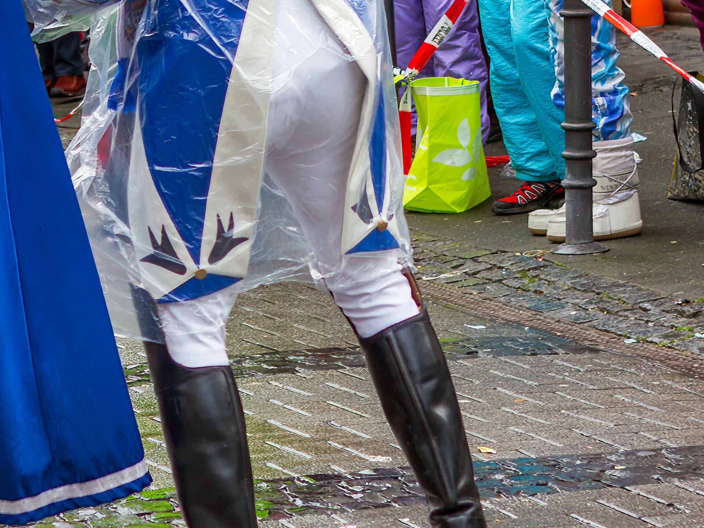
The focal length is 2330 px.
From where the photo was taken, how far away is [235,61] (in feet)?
13.7

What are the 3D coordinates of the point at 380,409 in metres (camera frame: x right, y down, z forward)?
(0.07, 0.38, 6.15)

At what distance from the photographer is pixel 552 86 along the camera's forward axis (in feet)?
27.8

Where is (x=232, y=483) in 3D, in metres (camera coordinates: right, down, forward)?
(-0.21, 0.39, 4.20)

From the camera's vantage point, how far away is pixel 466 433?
5293 mm

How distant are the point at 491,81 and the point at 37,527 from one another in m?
3.88

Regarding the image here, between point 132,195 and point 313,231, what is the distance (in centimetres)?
36

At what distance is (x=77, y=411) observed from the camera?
13.2 ft

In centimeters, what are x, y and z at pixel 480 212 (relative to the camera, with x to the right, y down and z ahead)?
(48, -20, 881)

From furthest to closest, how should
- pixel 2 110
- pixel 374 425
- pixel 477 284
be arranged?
1. pixel 477 284
2. pixel 374 425
3. pixel 2 110

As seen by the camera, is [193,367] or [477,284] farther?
[477,284]

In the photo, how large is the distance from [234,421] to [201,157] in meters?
0.48

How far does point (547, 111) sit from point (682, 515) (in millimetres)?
3625

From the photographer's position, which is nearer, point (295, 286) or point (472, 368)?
point (472, 368)

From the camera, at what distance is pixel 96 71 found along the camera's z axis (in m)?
4.45

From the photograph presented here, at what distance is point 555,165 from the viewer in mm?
8706

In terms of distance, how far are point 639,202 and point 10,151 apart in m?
4.92

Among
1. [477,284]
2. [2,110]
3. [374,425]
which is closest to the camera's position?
[2,110]

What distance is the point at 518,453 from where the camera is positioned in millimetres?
5606

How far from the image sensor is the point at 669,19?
46.1 ft

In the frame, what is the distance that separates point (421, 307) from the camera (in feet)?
14.7

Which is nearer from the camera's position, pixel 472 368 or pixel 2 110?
pixel 2 110

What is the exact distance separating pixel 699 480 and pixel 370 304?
1224 millimetres
